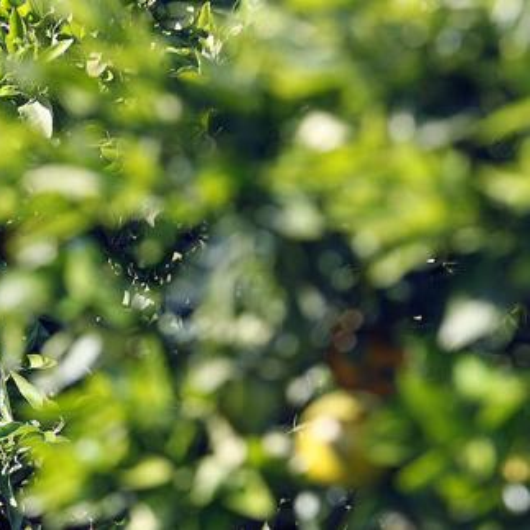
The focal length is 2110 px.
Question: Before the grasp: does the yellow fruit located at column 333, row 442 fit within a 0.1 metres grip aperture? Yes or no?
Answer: Yes

